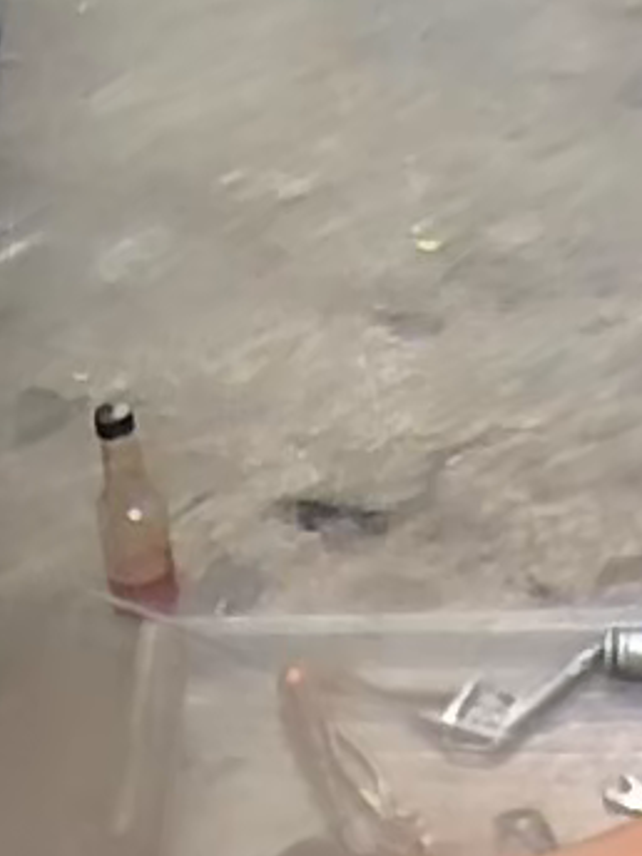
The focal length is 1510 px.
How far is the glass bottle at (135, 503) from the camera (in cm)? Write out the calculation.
Opposite edges: (114, 400), (147, 607)
Actual size ≈ 16.4 cm
Apparent size = √((147 − 114)² + (607 − 400)²) = 210 px
Depth = focal length × actual size / apparent size = 1510 × 16.4 / 210 = 117.9 cm
